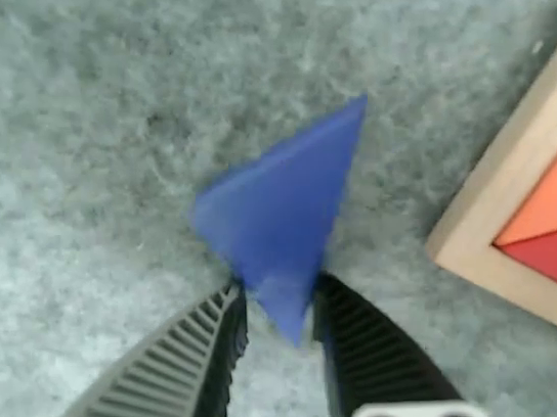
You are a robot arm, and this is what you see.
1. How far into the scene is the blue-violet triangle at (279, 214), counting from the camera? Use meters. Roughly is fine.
0.10
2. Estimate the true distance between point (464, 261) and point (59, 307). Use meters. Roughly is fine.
0.10
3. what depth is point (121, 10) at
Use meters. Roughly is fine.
0.09
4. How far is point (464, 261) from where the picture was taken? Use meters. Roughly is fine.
0.11
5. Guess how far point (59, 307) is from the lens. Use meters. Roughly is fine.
0.13
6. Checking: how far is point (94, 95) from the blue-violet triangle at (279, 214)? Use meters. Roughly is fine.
0.05
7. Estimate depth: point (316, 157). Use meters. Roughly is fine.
0.10
